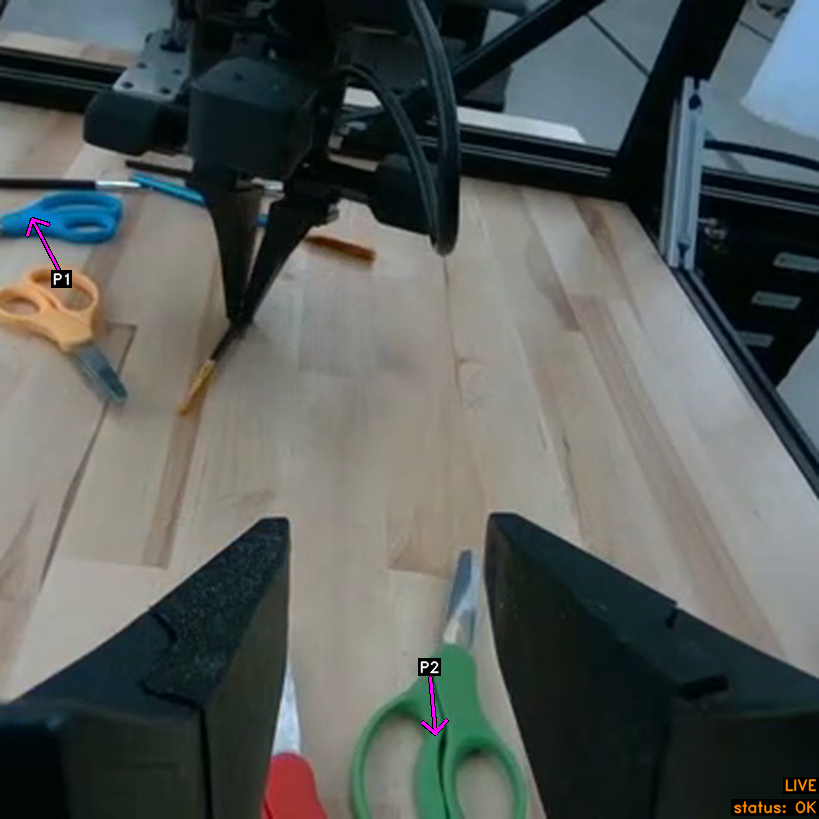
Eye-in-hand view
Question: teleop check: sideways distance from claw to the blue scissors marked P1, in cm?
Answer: From here, 18.7 cm left.

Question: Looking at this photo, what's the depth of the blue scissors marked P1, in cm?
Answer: It's 44.5 cm away.

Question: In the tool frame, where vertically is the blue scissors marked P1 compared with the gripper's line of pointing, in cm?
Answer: Just 1.6 cm up.

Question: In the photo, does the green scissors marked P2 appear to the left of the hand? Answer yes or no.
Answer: no

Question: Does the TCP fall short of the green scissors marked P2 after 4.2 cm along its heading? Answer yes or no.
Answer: yes

